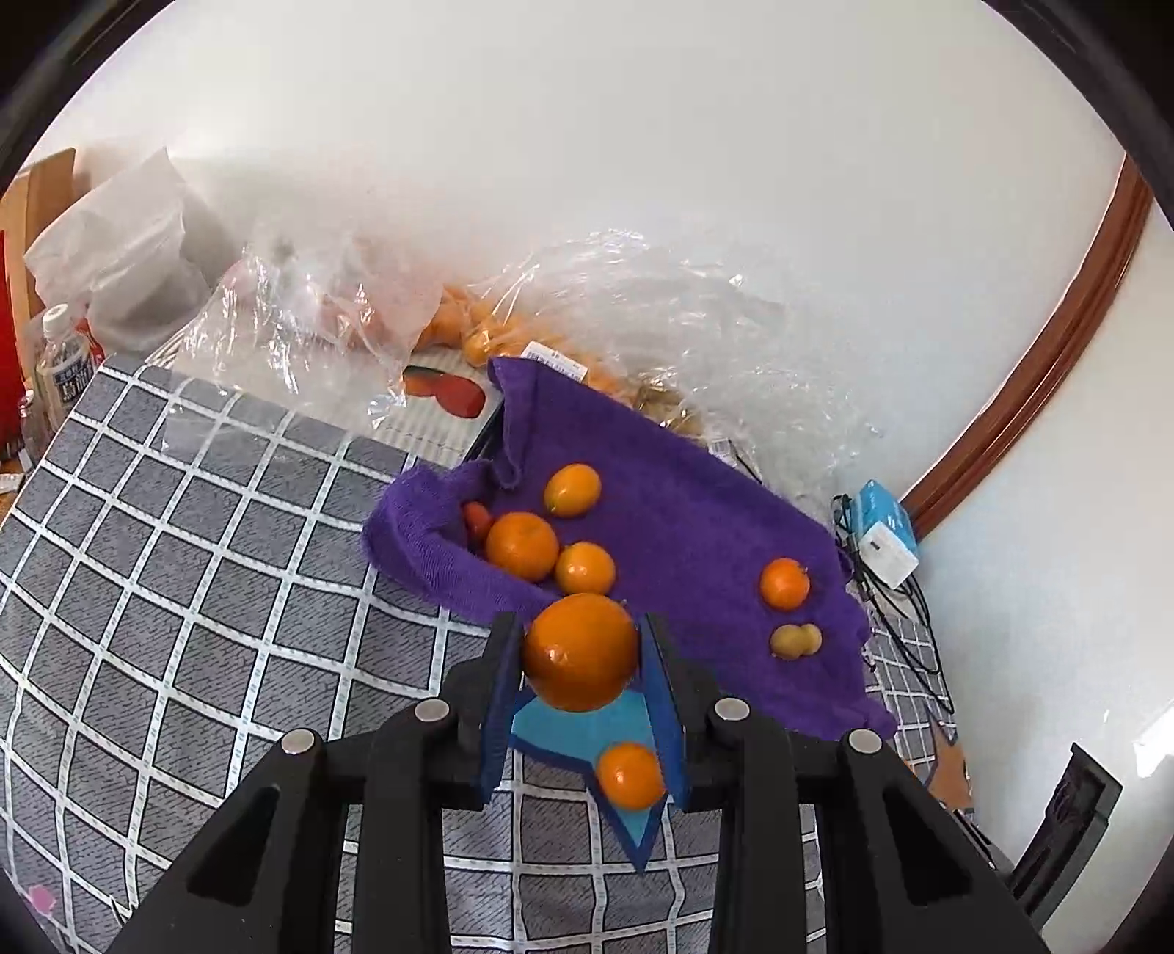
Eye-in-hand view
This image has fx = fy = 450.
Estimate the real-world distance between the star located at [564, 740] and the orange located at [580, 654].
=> 12.4 centimeters.
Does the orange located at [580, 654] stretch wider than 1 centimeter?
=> Yes.
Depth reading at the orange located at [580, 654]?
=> 10.7 centimeters.
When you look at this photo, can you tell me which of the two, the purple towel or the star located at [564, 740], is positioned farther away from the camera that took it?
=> The purple towel.
